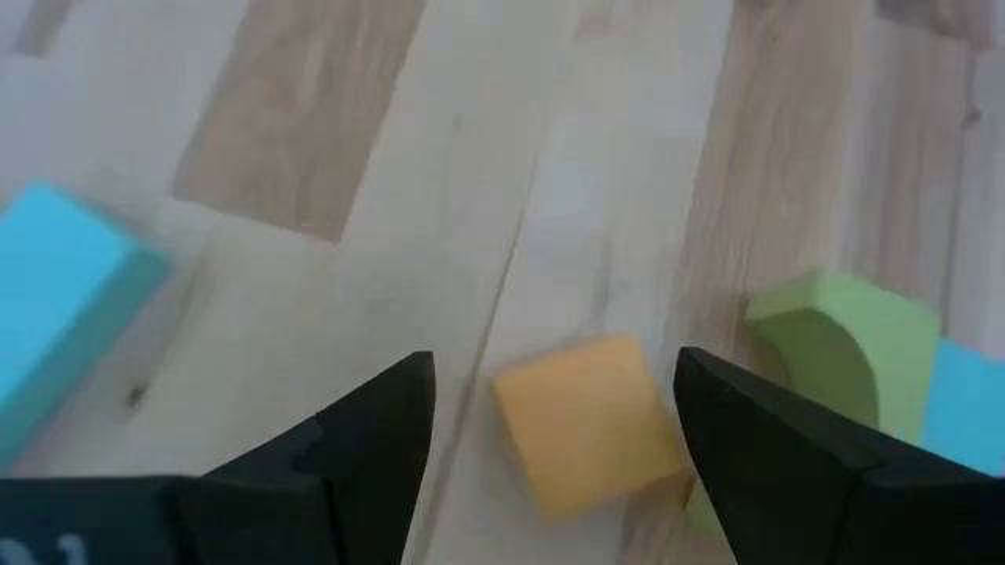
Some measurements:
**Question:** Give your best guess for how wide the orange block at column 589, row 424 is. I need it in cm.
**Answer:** Approximately 3.6cm

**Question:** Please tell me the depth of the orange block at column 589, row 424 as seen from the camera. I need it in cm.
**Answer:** Approximately 11.9cm

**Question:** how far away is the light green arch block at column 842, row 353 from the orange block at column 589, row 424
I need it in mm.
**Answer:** Approximately 57mm

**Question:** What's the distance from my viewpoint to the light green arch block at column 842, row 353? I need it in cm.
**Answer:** Approximately 11.1cm

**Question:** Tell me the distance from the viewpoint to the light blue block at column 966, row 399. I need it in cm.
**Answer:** Approximately 12.0cm

